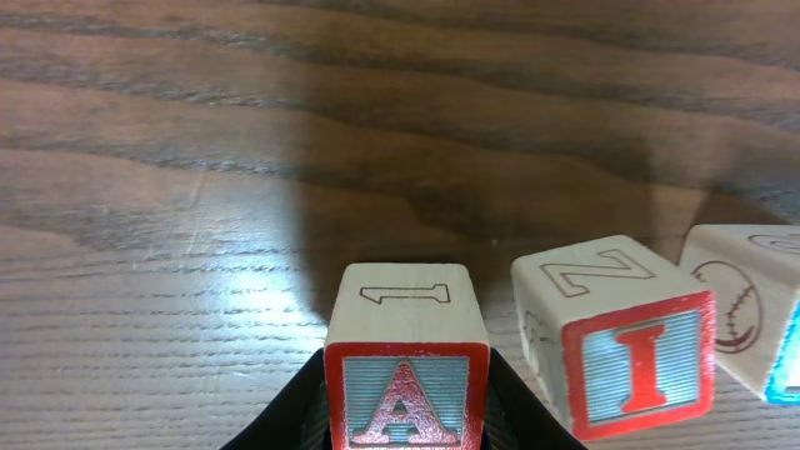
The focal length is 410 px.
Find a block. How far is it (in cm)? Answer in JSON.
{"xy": [406, 343], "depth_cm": 7.3}
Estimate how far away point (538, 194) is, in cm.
9.8
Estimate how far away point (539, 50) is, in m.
0.09
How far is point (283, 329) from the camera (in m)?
0.11
